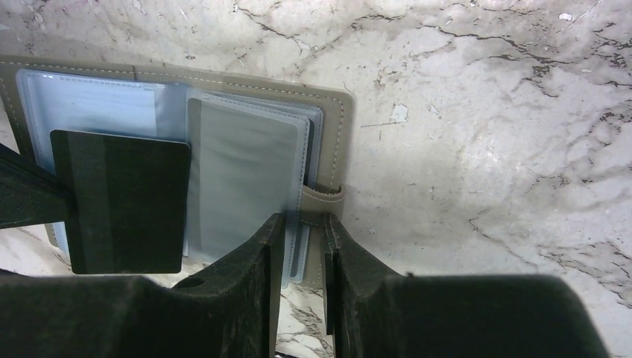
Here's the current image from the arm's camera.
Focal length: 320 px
How much distance separates the camera from the spot at <592, 170>? I need it in metres.
~0.126 meters
What distance separates the spot at <514, 163> from the camera? I need it in metres.
~0.132 meters
quick check: the spot at <307, 257> or the spot at <579, 182> closer to cam?
The spot at <579, 182>
Which one is deeper in the image, the spot at <21, 232> or the spot at <74, 230>?
The spot at <21, 232>
the depth at the spot at <571, 277>? I need it in metres.
~0.145 meters
distance from the spot at <21, 232> to the spot at <514, 163>? I need it in metres.
~0.306 meters
How far is the spot at <579, 182> to the spot at <307, 257>? I need it in metres.
~0.123 meters
